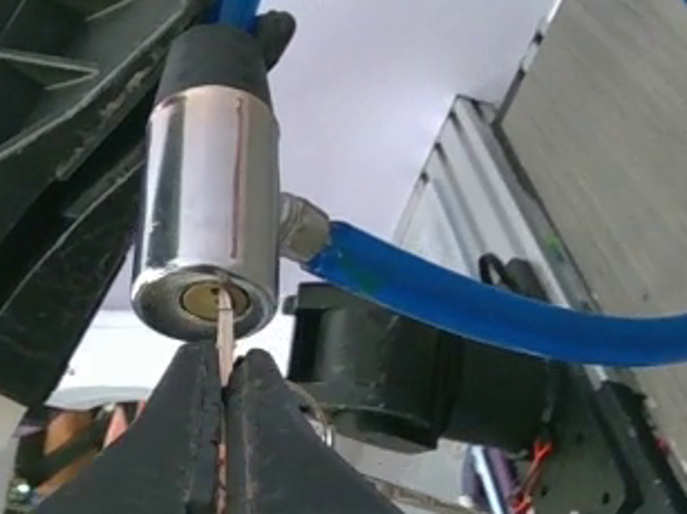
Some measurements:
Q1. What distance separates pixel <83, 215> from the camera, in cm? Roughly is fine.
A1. 22 cm

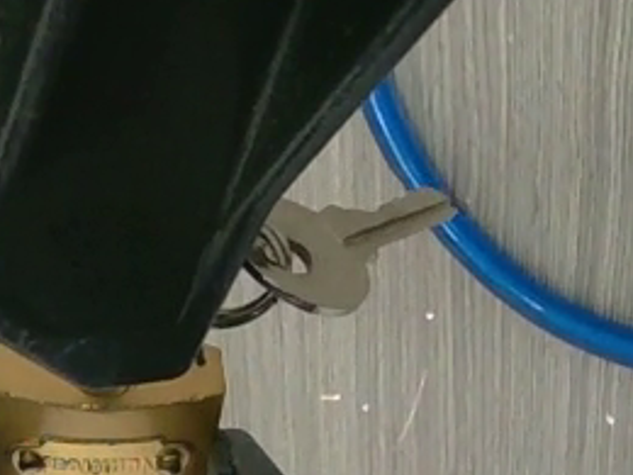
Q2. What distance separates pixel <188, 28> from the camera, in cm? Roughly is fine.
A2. 7 cm

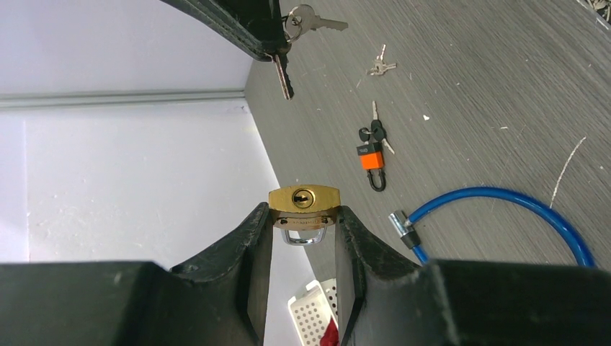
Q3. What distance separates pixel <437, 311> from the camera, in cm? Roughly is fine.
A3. 4 cm

